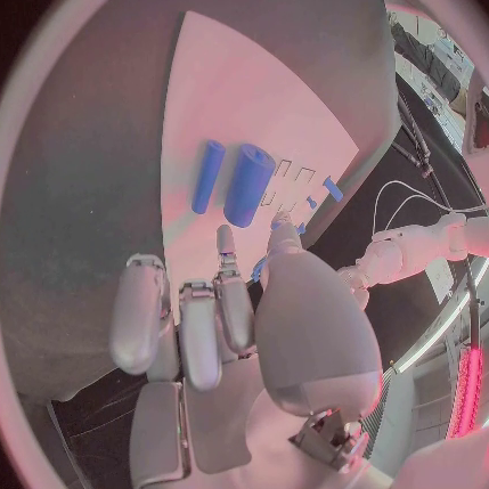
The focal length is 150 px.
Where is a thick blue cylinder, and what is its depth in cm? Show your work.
Position in the image: (216, 152)
Endpoints: (199, 213), (217, 142)
Size in pixels = √((217 - 199)² + (213 - 142)²) = 73 px
True size ≈ 4.8 cm
Distance from the camera = focal length × true size / size in pixels = 150 × 4.8 / 73 = 9.9 cm
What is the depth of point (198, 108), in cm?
7.2
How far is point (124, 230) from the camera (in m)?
0.10
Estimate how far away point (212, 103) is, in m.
0.07
